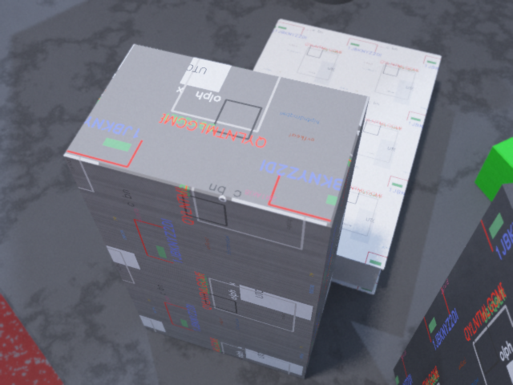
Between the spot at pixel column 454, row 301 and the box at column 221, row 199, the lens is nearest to the box at column 221, row 199.
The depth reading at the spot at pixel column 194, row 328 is thirty-two centimetres.
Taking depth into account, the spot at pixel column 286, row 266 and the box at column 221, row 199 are four centimetres apart.
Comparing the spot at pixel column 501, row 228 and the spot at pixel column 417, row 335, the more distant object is the spot at pixel column 417, row 335.
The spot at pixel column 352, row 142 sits twenty-one centimetres from the camera.
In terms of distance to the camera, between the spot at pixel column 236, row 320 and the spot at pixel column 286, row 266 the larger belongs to the spot at pixel column 236, row 320.
